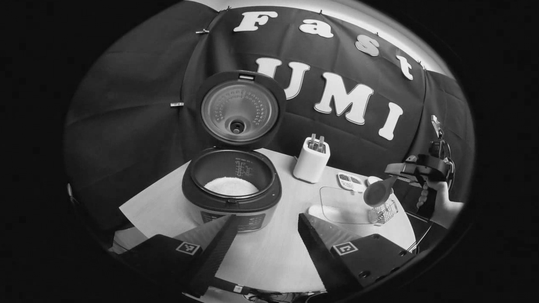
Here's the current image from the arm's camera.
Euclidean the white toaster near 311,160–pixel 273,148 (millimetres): 384
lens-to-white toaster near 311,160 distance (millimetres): 555
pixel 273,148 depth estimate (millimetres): 903
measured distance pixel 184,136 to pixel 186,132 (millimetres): 28
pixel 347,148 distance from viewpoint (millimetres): 810
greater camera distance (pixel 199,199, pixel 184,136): pixel 184,136
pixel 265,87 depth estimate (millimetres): 294
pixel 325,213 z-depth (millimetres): 406
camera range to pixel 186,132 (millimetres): 860
